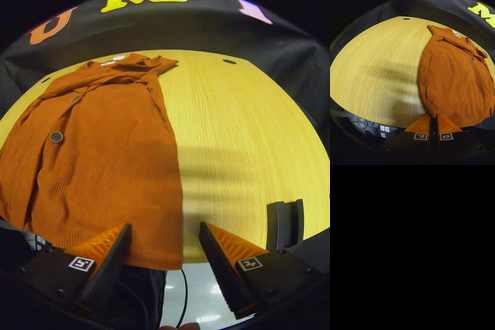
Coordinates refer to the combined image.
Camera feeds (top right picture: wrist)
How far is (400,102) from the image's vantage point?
0.452 feet

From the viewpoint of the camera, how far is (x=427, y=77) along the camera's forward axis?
6.34 inches

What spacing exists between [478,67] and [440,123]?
30.6cm

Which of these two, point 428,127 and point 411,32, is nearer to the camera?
point 428,127

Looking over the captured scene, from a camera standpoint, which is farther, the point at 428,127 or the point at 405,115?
the point at 405,115

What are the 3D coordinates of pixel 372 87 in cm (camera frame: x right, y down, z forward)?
(-8.6, 1.1, 13.9)

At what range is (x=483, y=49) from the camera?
0.461 m

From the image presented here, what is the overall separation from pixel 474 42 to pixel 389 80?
816mm

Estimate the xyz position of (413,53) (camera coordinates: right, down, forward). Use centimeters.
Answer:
(-0.2, -9.1, 19.0)

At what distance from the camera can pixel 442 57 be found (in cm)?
19.4

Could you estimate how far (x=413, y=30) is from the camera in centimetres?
24.4

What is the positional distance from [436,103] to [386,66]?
14.4 cm

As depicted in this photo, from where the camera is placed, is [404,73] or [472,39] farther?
[472,39]

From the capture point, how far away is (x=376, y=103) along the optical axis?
129mm

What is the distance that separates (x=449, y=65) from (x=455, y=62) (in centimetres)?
3.2

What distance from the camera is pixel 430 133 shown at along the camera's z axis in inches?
2.89

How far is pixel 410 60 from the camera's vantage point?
17.8 cm
